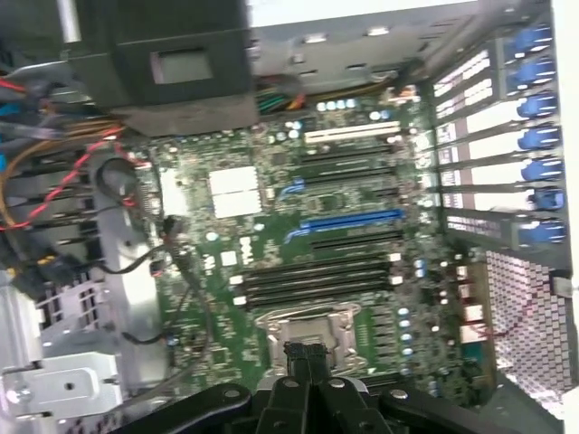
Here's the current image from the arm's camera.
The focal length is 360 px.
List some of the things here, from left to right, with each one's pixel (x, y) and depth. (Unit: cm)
- black cable: [14, 131], 20.3 cm
- red cable: [80, 162], 25.0 cm
- silver metal bracket: [82, 384], 26.9 cm
- black cable: [118, 165], 32.9 cm
- black cable: [129, 337], 34.8 cm
- black cable: [151, 158], 33.6 cm
- black cable: [155, 250], 33.2 cm
- green motherboard: [317, 224], 34.4 cm
- black memory module slot: [317, 158], 33.9 cm
- black memory module slot: [346, 176], 34.2 cm
- blue expansion slot: [352, 221], 34.5 cm
- black memory module slot: [364, 240], 34.6 cm
- red cable: [526, 307], 26.9 cm

